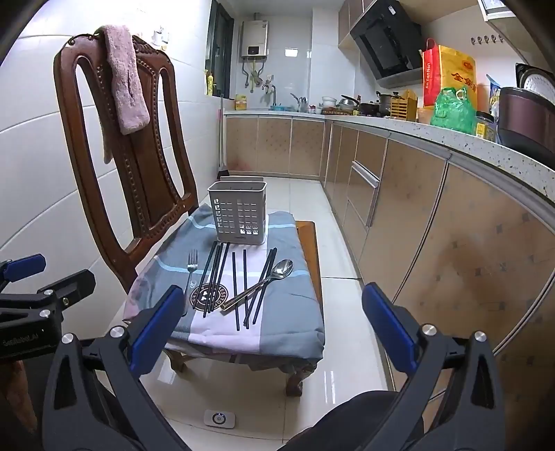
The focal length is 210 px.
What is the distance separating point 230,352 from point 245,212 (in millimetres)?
336

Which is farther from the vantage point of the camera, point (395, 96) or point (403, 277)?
point (395, 96)

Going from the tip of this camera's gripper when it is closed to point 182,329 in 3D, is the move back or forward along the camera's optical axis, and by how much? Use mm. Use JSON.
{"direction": "forward", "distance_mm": 210}

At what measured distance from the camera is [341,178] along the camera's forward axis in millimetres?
1507

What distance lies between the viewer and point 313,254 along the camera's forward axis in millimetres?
553

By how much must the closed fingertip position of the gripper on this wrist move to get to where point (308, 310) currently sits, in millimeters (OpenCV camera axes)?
(61, 121, 243)

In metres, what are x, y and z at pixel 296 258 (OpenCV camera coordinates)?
(0.053, 0.082, 0.518)

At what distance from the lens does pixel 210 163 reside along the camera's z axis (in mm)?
1981

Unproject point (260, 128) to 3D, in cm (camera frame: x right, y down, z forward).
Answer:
(-16.5, -110.8, 227.9)

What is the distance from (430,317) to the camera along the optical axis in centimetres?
43.2

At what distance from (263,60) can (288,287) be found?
2974 millimetres

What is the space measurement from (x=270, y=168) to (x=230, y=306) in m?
2.300

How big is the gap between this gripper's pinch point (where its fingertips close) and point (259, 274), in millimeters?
355

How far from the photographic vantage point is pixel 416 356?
57 millimetres

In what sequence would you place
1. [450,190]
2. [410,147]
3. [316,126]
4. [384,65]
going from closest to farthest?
[450,190], [410,147], [384,65], [316,126]

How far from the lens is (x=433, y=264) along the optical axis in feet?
1.529

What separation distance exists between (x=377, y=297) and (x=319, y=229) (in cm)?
146.3

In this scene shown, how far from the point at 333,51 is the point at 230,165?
198.1 centimetres

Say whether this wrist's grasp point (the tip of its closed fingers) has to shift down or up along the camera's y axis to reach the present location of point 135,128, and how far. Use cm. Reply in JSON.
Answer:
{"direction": "up", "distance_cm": 24.9}

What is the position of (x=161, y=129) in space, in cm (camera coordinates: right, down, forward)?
(-66.8, -56.5, 104.6)

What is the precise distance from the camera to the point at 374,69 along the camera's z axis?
1.456 metres

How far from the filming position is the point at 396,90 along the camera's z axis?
1.421m

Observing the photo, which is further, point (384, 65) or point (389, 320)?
point (384, 65)

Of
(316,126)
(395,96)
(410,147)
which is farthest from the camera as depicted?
(316,126)

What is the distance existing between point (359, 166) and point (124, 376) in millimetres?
1245

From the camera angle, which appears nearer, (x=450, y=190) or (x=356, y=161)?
(x=450, y=190)

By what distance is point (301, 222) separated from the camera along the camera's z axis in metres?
0.697
